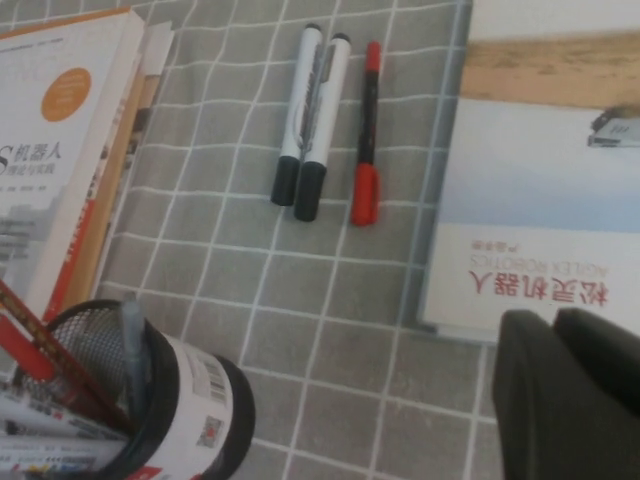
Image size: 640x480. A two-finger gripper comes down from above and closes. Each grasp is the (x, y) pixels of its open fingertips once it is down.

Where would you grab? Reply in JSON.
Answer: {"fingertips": [[277, 121], [353, 116]]}

